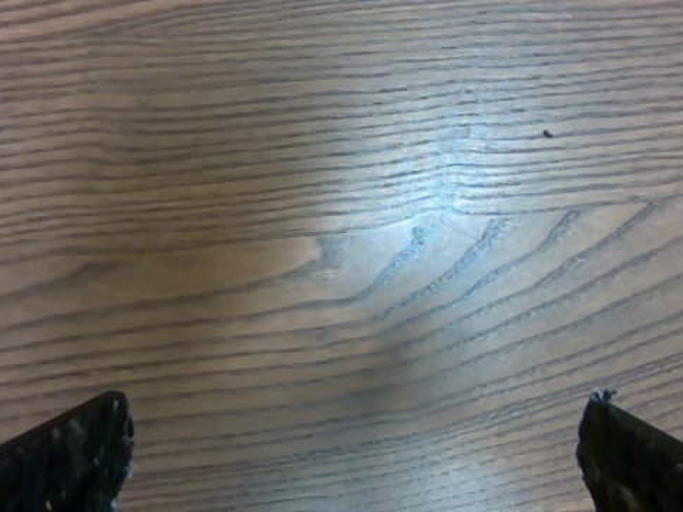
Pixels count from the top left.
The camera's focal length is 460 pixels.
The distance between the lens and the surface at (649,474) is 0.072 metres.
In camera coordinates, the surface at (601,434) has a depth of 0.086 metres.
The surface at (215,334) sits 0.178 metres from the camera.
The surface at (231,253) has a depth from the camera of 0.176 metres.
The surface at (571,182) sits 0.177 metres from the camera.
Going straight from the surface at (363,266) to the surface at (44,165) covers 0.122 metres.
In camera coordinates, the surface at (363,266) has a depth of 0.177 metres.
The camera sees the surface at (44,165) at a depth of 0.172 metres.
